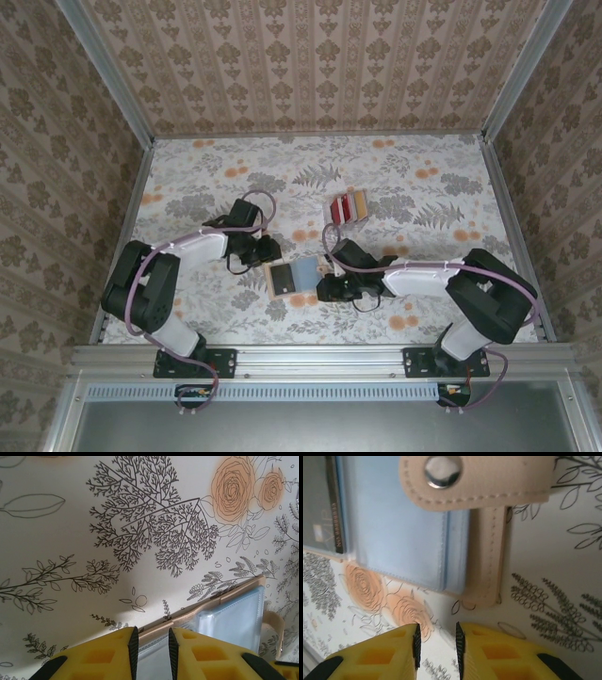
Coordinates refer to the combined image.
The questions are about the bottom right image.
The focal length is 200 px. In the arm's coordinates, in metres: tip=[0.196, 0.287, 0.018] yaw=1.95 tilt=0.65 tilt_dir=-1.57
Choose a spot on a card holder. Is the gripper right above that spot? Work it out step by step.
Card holder: at (398, 518)
Spot straight below the gripper: (447, 624)
Error right in the image ≈ -0.019 m
Error up in the image ≈ 0.052 m
Image right, in the arm's axes = (cos(yaw), sin(yaw)) = (cos(1.95), sin(1.95)) = (-0.370, 0.929)
Image up, in the arm's axes = (-sin(yaw), cos(yaw)) = (-0.929, -0.370)
Move = error right × image right + error up × image up = -0.019 × (-0.370, 0.929) + 0.052 × (-0.929, -0.370) = (-0.041, -0.037) m
Goal = tip + move = (0.196, 0.287) + (-0.041, -0.037) = (0.155, 0.250) m
Length of the move = √((-0.041)² + (-0.037)²) = 0.055 m
Lined up (within 0.02 m)? 0.055 ≥ 0.02, so no
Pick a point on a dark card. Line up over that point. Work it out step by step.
Dark card: at (311, 492)
Spot straight below the gripper: (447, 624)
Error right in the image ≈ -0.086 m
Error up in the image ≈ 0.067 m
Image right, in the arm's axes = (cos(yaw), sin(yaw)) = (cos(1.95), sin(1.95)) = (-0.370, 0.929)
Image up, in the arm's axes = (-sin(yaw), cos(yaw)) = (-0.929, -0.370)
Move = error right × image right + error up × image up = -0.086 × (-0.370, 0.929) + 0.067 × (-0.929, -0.370) = (-0.030, -0.105) m
Goal = tip + move = (0.196, 0.287) + (-0.030, -0.105) = (0.166, 0.182) m
Length of the move = √((-0.030)² + (-0.105)²) = 0.109 m
Lined up to begin with (within 0.02 m)? 0.109 ≥ 0.02, so no
